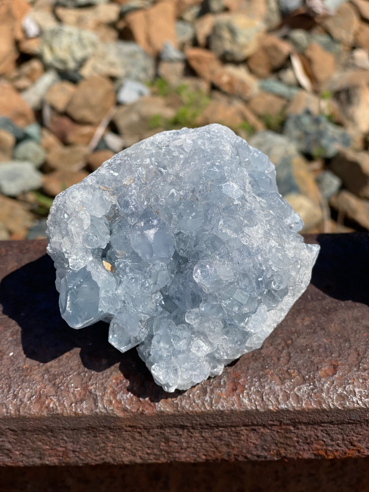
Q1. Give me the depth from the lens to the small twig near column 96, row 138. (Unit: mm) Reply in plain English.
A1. In camera coordinates, the small twig near column 96, row 138 has a depth of 421 mm.

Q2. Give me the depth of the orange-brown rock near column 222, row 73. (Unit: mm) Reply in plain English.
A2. In camera coordinates, the orange-brown rock near column 222, row 73 has a depth of 459 mm.

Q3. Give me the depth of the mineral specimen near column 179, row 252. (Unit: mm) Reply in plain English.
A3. In camera coordinates, the mineral specimen near column 179, row 252 has a depth of 219 mm.

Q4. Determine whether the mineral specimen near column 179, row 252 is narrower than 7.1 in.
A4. yes

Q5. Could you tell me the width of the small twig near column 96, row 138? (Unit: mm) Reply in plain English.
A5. From the image, the width of the small twig near column 96, row 138 is estimated at 5 mm.

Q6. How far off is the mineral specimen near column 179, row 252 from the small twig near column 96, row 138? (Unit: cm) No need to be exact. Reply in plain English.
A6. A string stretched from the small twig near column 96, row 138 to the mineral specimen near column 179, row 252 would measure 22 cm.

